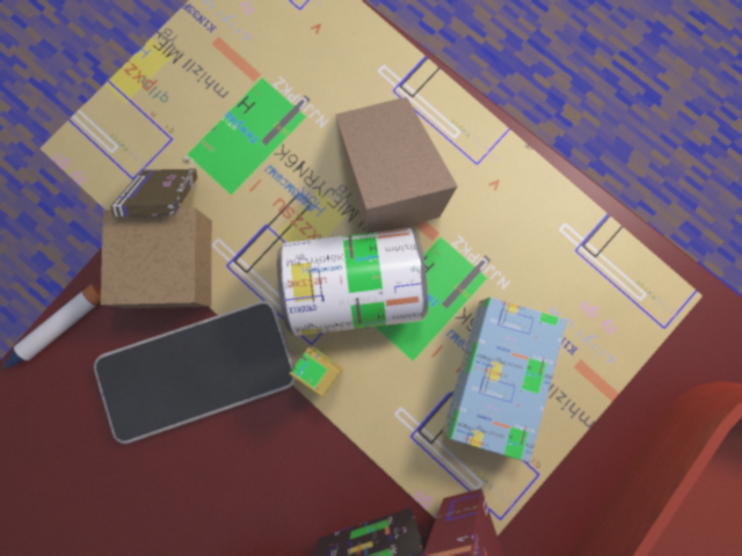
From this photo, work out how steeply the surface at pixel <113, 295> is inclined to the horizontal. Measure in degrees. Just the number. 0
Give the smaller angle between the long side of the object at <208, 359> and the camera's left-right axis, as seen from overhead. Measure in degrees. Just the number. 19
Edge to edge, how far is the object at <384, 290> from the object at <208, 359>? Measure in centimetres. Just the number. 1.2
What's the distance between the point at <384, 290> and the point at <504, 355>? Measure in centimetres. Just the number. 10.7
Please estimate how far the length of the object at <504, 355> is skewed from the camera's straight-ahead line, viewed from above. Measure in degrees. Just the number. 14
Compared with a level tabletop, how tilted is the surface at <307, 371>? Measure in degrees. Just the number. 0
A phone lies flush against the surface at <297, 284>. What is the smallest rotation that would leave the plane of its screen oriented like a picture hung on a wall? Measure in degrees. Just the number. 89
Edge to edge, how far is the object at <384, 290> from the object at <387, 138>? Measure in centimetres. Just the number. 0.5
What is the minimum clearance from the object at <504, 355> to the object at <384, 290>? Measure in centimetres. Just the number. 4.2
